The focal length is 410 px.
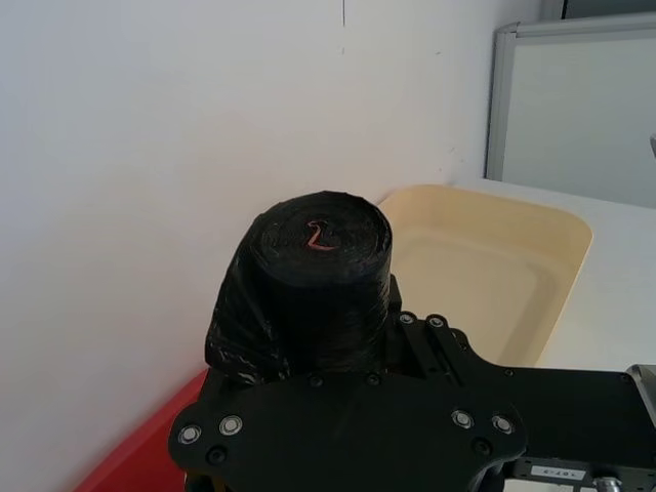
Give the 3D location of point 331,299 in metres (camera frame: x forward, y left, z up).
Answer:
(0.122, -0.001, -0.016)

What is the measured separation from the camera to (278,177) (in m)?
0.429

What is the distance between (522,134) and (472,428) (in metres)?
0.921

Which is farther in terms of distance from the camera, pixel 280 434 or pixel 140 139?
pixel 140 139

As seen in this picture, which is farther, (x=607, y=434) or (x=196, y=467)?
(x=607, y=434)

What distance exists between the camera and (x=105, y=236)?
11.78 inches

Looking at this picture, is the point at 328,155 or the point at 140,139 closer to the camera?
the point at 140,139

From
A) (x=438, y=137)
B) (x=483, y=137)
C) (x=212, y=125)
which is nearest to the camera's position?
(x=212, y=125)

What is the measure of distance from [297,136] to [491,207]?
0.284m

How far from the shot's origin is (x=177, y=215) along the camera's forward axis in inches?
13.59

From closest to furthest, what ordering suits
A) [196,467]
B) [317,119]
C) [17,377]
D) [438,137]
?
[196,467] → [17,377] → [317,119] → [438,137]

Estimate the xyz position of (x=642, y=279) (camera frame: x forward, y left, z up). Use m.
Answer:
(0.542, -0.428, -0.043)

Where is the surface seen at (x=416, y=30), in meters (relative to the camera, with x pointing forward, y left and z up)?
(0.568, -0.127, 0.308)

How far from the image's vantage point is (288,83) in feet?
1.326

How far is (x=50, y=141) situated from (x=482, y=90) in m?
0.804

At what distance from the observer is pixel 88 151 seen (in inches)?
10.87

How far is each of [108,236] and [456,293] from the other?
15.66 inches

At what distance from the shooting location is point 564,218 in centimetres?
50.0

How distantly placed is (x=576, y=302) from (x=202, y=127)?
0.487m

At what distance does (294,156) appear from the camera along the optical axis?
0.440m

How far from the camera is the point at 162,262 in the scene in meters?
0.345

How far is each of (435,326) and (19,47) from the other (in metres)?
0.274

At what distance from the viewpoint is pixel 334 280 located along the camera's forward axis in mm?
119
